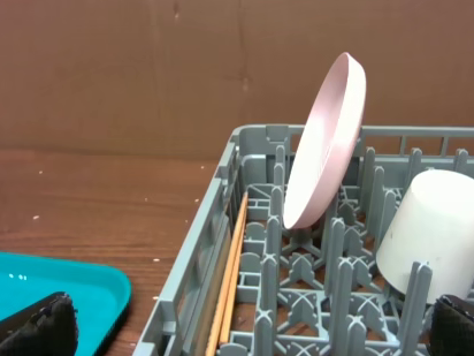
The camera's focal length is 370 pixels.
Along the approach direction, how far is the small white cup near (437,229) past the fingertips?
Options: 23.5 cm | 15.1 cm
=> 15.1 cm
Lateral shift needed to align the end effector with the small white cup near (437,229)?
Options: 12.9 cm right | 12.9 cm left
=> 12.9 cm right
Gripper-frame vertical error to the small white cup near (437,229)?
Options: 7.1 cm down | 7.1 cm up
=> 7.1 cm down
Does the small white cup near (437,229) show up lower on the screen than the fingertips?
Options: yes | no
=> no
